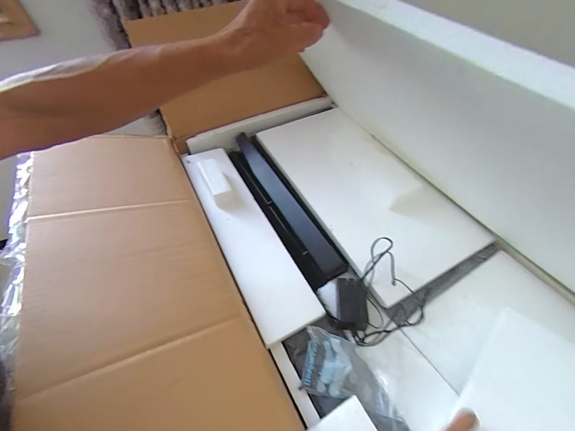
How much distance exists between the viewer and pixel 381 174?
60.3 cm

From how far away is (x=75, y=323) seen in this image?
1.045ft

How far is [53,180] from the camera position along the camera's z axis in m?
0.479

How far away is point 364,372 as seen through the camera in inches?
15.54

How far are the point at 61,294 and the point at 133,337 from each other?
0.107 meters

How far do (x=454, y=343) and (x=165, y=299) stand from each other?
0.443 metres

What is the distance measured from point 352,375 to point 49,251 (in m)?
0.463

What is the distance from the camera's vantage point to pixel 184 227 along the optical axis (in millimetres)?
469

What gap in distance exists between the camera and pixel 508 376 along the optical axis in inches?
15.00

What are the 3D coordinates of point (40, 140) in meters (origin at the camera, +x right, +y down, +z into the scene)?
(-0.260, -0.079, 0.281)

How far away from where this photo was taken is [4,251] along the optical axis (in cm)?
36.4

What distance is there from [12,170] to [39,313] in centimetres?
31.0

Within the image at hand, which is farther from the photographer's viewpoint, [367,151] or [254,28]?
[367,151]

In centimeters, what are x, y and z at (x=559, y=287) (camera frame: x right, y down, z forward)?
(48.4, 12.8, 47.5)

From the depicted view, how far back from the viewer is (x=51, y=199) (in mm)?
447

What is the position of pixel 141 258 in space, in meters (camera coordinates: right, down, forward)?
(-0.220, 0.065, 0.401)

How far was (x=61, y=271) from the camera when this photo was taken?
0.354m

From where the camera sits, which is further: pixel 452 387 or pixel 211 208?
pixel 211 208

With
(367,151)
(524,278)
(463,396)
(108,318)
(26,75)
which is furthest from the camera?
(367,151)

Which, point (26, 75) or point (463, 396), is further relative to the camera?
point (463, 396)

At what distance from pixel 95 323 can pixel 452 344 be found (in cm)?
50.9

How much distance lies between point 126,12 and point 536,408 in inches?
55.67

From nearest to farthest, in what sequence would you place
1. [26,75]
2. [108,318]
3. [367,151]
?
[26,75]
[108,318]
[367,151]
